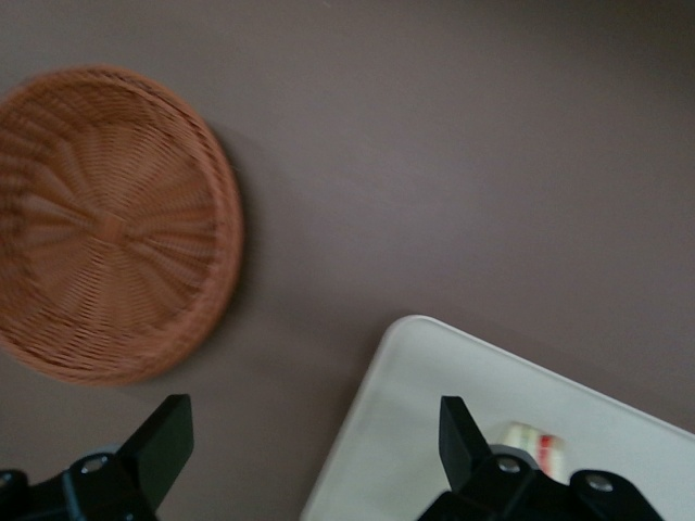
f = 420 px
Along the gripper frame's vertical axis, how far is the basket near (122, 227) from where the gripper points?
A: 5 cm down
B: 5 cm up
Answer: B
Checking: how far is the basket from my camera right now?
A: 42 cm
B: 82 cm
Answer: A
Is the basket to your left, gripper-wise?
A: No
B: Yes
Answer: B
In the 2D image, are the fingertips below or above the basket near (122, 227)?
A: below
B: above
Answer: A
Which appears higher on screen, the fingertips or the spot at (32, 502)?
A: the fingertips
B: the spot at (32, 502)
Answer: A
